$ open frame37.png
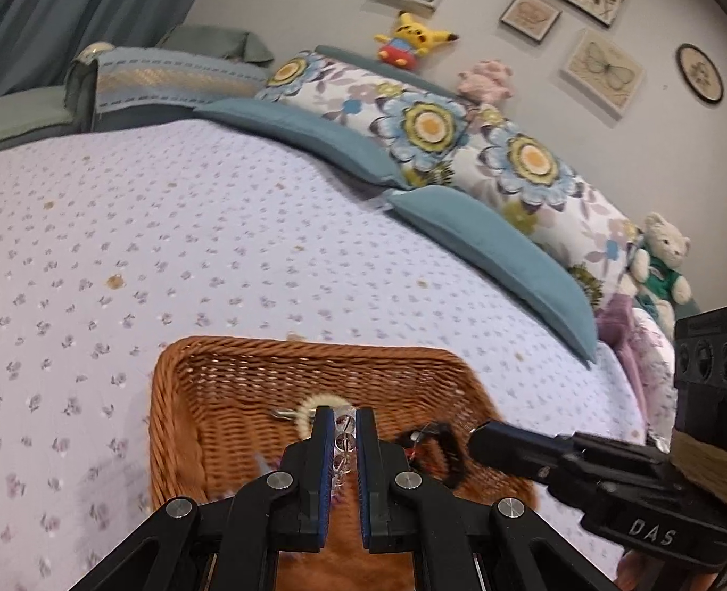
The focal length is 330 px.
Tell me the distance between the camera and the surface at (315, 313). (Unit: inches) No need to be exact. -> The distance from the camera to the surface at (315, 313) comes out to 15 inches.
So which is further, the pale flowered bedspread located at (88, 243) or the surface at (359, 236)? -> Of the two, the pale flowered bedspread located at (88, 243) and the surface at (359, 236), the farther is the surface at (359, 236).
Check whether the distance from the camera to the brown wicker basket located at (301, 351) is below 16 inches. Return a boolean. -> true
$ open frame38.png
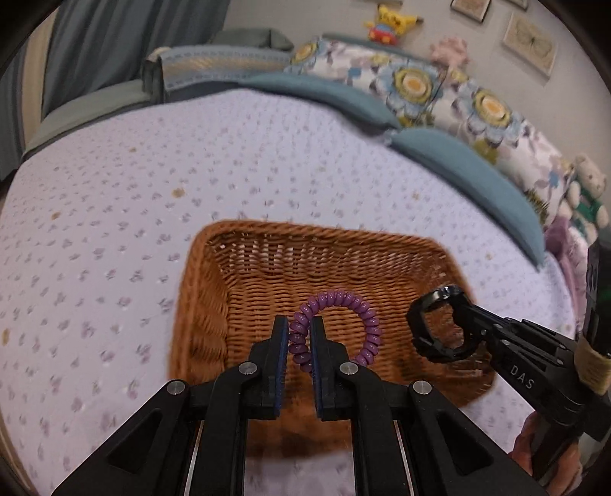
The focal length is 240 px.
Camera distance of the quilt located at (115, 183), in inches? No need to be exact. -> Relative to the camera, the quilt located at (115, 183) sits at a depth of 11 inches.
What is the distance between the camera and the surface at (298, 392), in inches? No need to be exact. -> Seen from the camera, the surface at (298, 392) lies at a depth of 7 inches.
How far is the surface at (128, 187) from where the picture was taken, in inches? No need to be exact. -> Looking through the camera, the surface at (128, 187) is about 11 inches away.
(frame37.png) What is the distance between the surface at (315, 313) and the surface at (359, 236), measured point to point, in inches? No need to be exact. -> The surface at (359, 236) lies at a distance from the surface at (315, 313) of about 11 inches.
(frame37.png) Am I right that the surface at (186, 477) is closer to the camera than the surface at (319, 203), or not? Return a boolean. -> true
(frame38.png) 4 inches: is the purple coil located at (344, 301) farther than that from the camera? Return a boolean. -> true
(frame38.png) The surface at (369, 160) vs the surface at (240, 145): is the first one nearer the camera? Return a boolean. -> false
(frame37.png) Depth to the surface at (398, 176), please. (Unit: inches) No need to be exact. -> The distance from the camera to the surface at (398, 176) is 33 inches.
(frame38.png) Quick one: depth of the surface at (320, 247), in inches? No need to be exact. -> From where the picture was taken, the surface at (320, 247) is about 9 inches away.
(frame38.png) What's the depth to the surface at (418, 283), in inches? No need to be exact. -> The camera is separated from the surface at (418, 283) by 11 inches.
